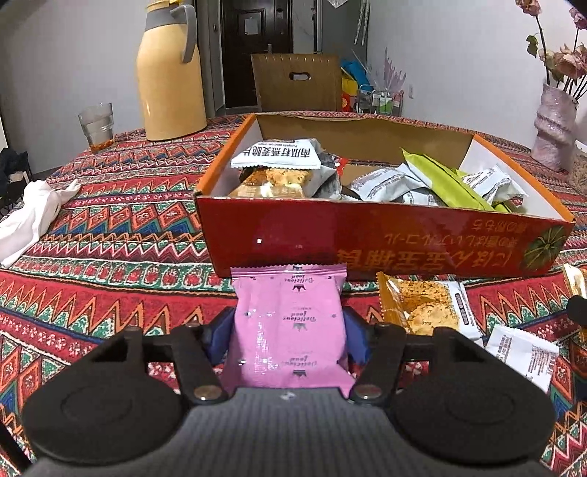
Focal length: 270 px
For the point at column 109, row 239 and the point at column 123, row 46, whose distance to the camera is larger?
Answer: The point at column 123, row 46
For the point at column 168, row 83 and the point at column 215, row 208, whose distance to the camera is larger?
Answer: The point at column 168, row 83
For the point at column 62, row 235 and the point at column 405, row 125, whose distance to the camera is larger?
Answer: The point at column 405, row 125
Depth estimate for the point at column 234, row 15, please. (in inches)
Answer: Roughly 129.0 inches
